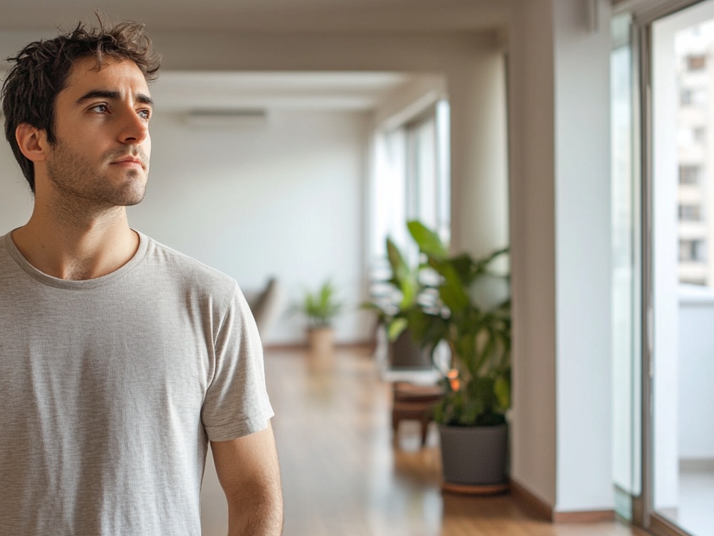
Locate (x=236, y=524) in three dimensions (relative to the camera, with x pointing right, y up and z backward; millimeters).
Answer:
(-164, -348, -1302)

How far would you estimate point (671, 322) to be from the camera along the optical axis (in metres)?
4.37

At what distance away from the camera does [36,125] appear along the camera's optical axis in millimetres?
1295

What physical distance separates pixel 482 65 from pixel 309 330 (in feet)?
19.5

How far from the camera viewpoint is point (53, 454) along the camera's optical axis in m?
1.20

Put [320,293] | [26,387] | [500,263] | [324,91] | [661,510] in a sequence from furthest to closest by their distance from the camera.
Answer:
[320,293] > [324,91] > [500,263] > [661,510] > [26,387]

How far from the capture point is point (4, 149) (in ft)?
36.2

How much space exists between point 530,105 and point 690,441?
189cm

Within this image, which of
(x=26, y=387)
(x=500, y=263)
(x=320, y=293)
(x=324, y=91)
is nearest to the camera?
(x=26, y=387)

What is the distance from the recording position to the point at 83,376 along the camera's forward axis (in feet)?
3.99

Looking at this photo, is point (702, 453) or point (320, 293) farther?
point (320, 293)

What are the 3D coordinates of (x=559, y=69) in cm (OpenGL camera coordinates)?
(89, 87, -429)

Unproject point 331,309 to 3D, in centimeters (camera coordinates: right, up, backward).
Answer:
(-30, -48, -1117)

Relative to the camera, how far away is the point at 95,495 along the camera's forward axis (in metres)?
1.20

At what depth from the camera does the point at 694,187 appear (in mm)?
5180

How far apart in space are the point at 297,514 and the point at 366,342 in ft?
23.2

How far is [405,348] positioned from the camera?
340 inches

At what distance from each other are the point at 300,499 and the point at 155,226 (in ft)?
22.6

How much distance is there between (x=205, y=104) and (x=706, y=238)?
6302 millimetres

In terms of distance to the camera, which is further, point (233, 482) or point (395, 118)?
point (395, 118)

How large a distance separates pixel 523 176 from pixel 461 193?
83 cm

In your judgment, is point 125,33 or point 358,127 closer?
point 125,33

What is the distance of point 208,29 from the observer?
5.23 meters
